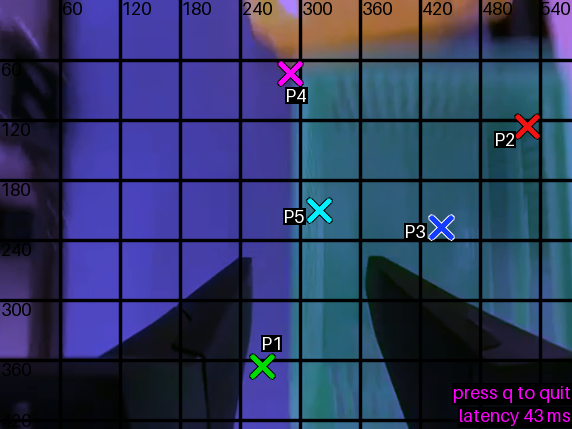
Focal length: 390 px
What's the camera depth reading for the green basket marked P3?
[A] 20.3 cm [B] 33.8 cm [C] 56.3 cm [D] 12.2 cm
A
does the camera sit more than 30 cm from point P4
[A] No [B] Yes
A
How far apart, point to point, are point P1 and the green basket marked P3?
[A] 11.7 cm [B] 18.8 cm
A
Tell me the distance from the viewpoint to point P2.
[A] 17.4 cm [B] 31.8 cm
A
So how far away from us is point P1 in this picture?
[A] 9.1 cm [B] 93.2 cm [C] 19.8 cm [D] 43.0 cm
C
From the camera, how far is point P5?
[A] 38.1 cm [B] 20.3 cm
B
